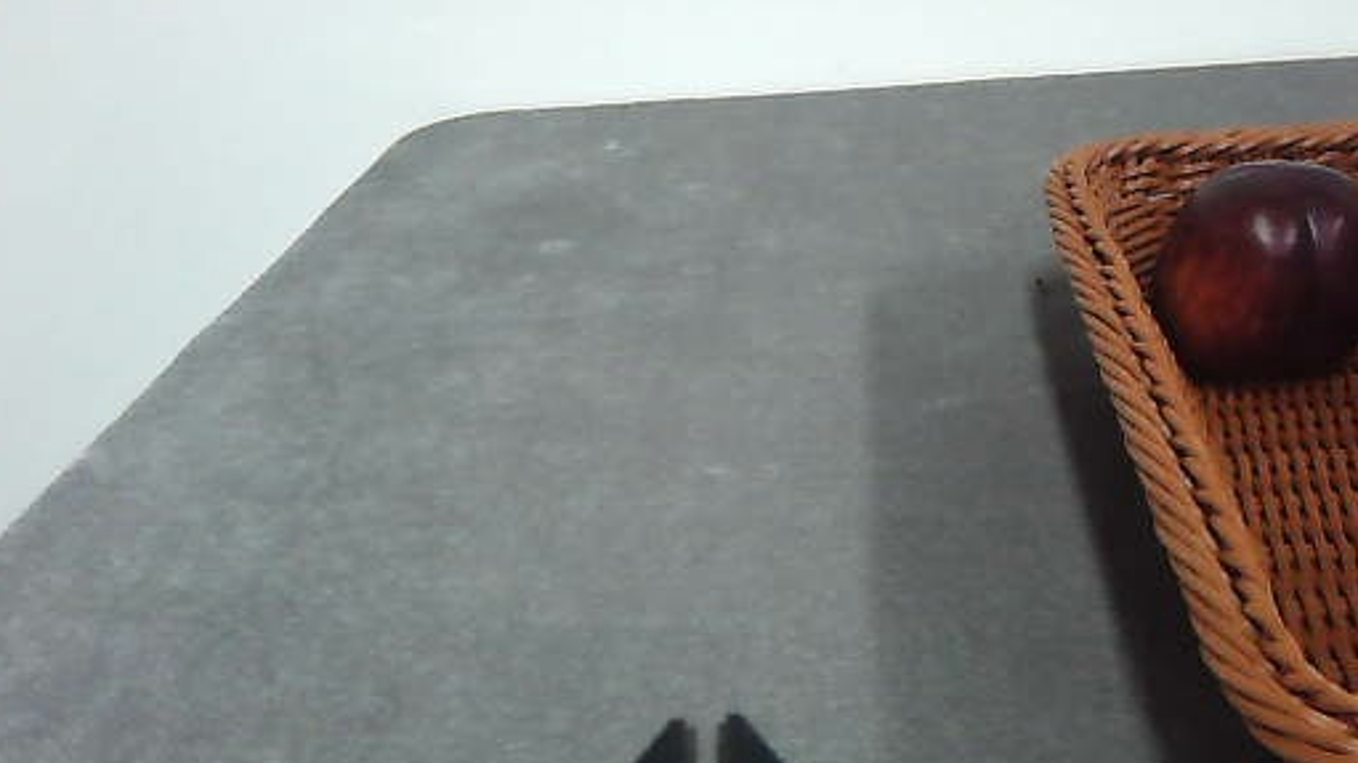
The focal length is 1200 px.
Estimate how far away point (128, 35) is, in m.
0.73
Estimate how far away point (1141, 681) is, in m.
0.28
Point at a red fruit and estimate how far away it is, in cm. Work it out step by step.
Pixel: (1268, 251)
Edges: (1266, 163), (1266, 376)
Span in pixels = 376 - 163 = 213 px
Real span ≈ 6.2 cm
Depth = focal length * real span / span in pixels = 1200 * 6.2 / 213 = 34.9 cm
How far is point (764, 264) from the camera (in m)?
0.51
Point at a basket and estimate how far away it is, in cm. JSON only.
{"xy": [1316, 509], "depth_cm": 31.8}
